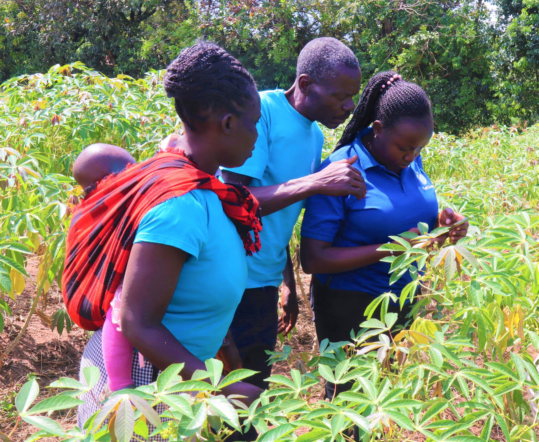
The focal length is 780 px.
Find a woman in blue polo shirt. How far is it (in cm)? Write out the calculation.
Pixel: (376, 214)
Opposite edges: (330, 340), (408, 82)
Size in pixels = √((408 − 330)² + (340 − 82)²) = 270 px
Physical size ≈ 76.5 cm
Depth = focal length × physical size / size in pixels = 780 × 76.5 / 270 = 221.0 cm
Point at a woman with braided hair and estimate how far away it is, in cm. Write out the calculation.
Pixel: (170, 235)
Opposite edges: (81, 426), (221, 49)
Size in pixels = √((221 − 81)² + (426 − 49)²) = 402 px
Physical size ≈ 87.0 cm
Depth = focal length × physical size / size in pixels = 780 × 87.0 / 402 = 168.8 cm
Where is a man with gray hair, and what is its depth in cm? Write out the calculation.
Pixel: (292, 185)
Opposite edges: (249, 379), (327, 37)
Size in pixels = √((327 − 249)² + (379 − 37)²) = 351 px
Physical size ≈ 101.3 cm
Depth = focal length × physical size / size in pixels = 780 × 101.3 / 351 = 225.1 cm
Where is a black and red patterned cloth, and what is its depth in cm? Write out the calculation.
Pixel: (122, 221)
Opposite edges: (62, 276), (214, 176)
Size in pixels = √((214 − 62)² + (276 − 176)²) = 182 px
Physical size ≈ 39.3 cm
Depth = focal length × physical size / size in pixels = 780 × 39.3 / 182 = 168.4 cm
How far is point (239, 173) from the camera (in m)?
2.153
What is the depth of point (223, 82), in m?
1.702
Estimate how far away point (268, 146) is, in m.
2.239
